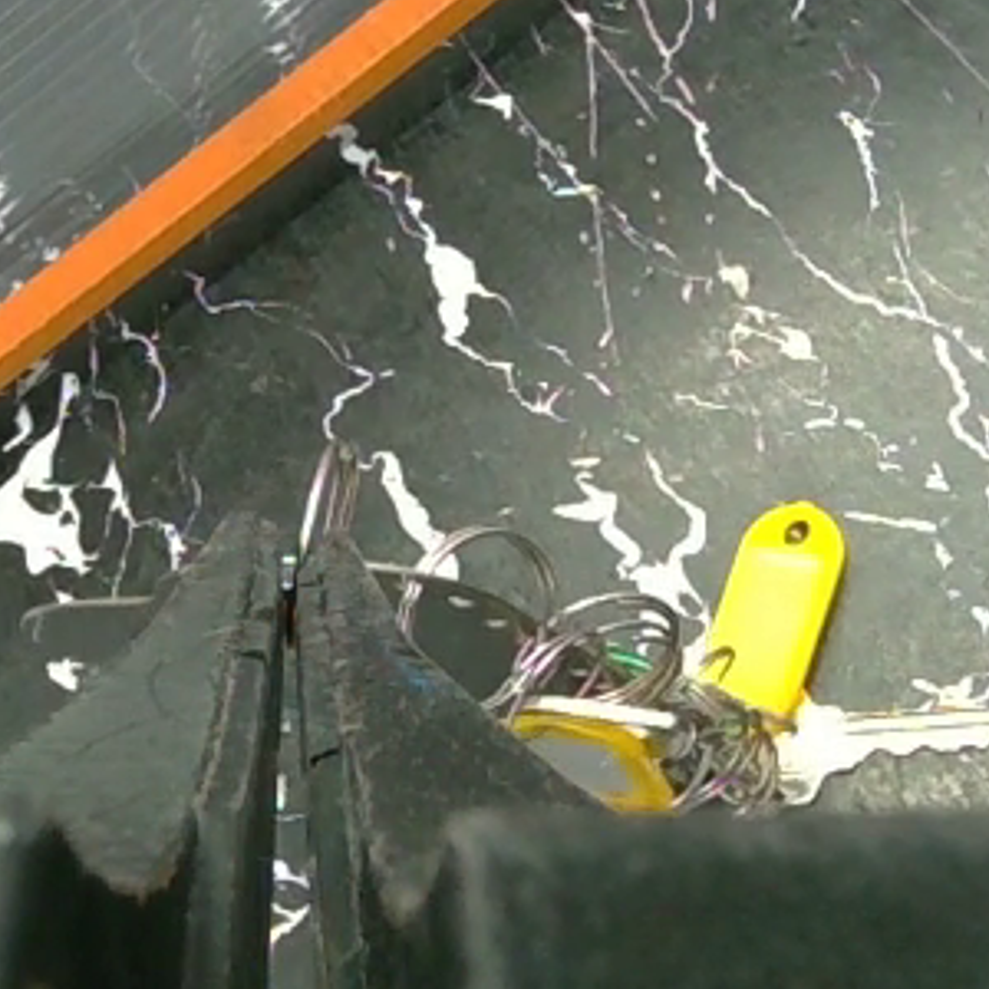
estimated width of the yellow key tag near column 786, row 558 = 20 millimetres.
